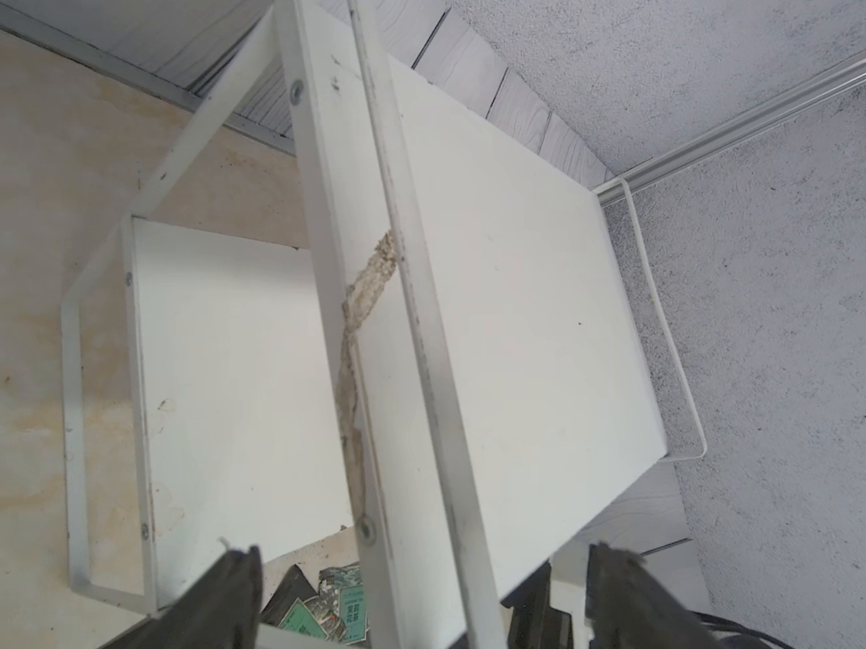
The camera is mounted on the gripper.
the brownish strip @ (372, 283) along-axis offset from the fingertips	2.5 in
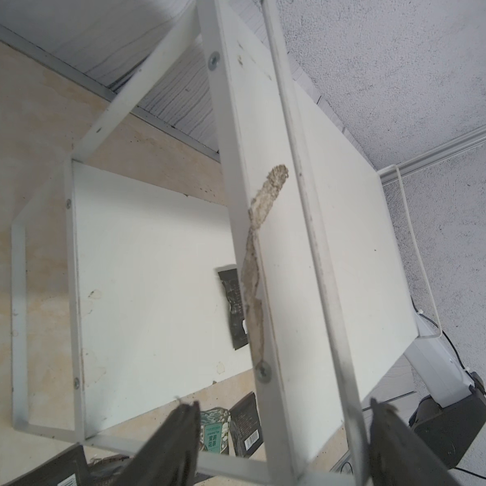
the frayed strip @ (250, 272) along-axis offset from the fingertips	1.1 in
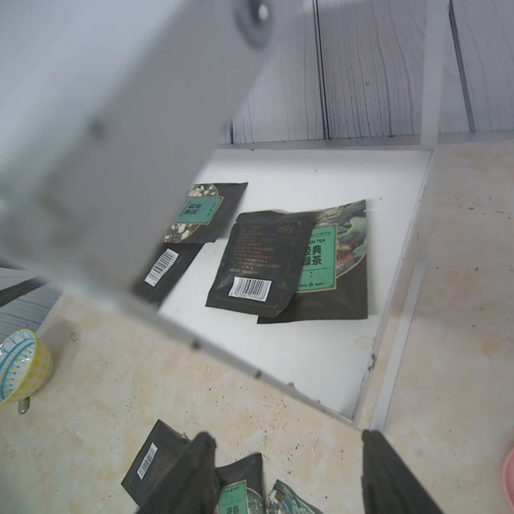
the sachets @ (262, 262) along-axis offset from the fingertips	5.6 in
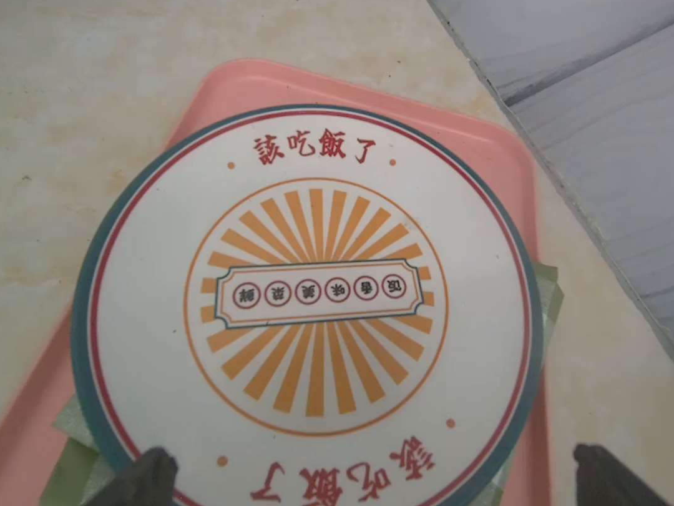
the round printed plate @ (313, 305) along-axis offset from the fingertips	3.5 in
